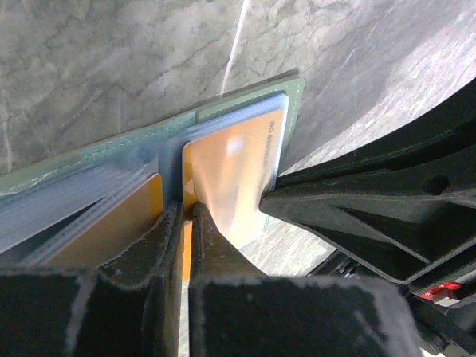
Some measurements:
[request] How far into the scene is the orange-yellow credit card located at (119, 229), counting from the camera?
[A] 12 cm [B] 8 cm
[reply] [A] 12 cm
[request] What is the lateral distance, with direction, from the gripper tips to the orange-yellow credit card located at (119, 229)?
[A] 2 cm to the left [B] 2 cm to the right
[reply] [A] 2 cm to the left
